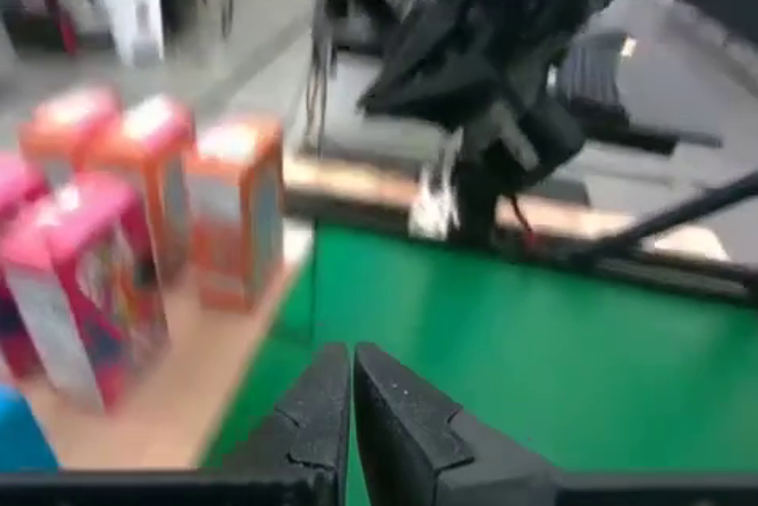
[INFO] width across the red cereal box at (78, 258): 79 mm
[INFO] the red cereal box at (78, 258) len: 133 mm
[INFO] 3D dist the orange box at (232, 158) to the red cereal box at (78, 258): 115 mm
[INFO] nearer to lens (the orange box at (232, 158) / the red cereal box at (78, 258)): the red cereal box
